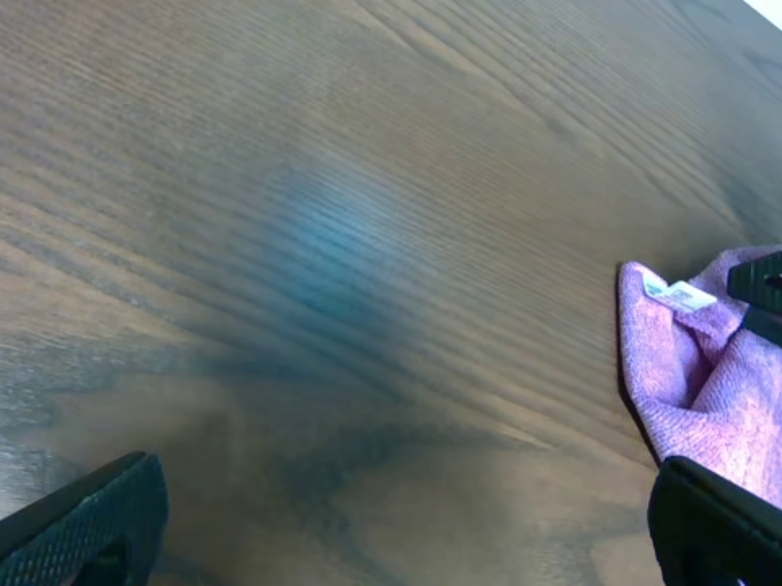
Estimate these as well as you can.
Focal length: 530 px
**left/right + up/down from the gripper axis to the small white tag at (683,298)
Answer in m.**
In gripper coordinates, pointing the fingers straight at the small white tag at (683,298) calls for a shift of 0.146m right and 0.050m down.

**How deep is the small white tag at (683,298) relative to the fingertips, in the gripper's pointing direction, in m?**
Along where the gripper points, the separation between its tips and the small white tag at (683,298) is 0.174m.

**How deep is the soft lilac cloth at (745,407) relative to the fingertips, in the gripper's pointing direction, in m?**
Along where the gripper points, the separation between its tips and the soft lilac cloth at (745,407) is 0.137m.

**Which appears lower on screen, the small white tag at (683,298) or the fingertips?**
The fingertips are lower in the picture.

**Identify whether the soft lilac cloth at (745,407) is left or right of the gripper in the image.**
To center on the soft lilac cloth at (745,407), the arm must translate right.

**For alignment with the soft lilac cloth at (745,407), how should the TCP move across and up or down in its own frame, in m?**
The in-plane displacement from the gripper axis to the soft lilac cloth at (745,407) amounts to 0.169m right and 0.092m down.

